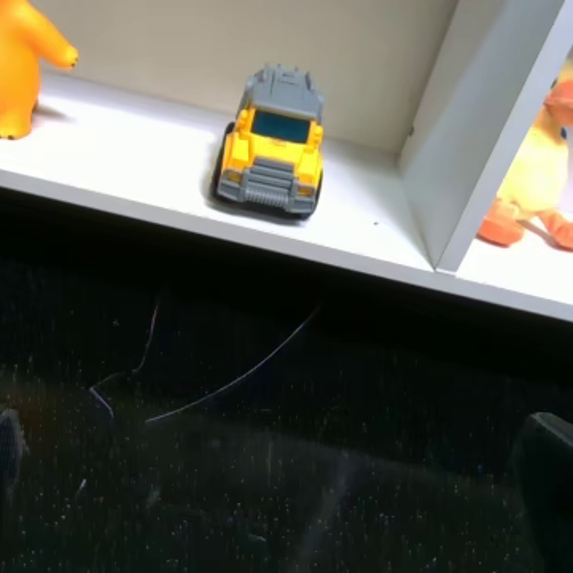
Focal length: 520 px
the yellow truck grasp width: 0.05 meters
sensor-to-yellow duck distance: 0.34 meters
depth at the yellow truck: 0.28 meters
